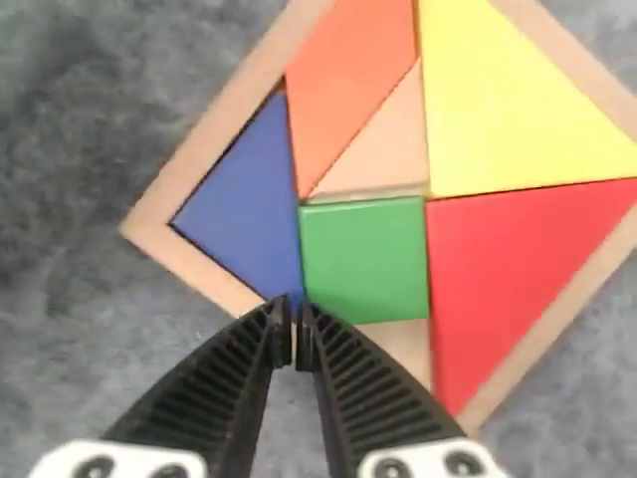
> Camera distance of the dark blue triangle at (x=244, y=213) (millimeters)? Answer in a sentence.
The dark blue triangle at (x=244, y=213) lies at roughly 123 millimeters from the camera.
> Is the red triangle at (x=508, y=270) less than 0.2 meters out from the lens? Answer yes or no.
yes
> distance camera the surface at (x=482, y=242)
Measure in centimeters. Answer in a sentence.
In this image, the depth of the surface at (x=482, y=242) is roughly 12.7 centimeters.
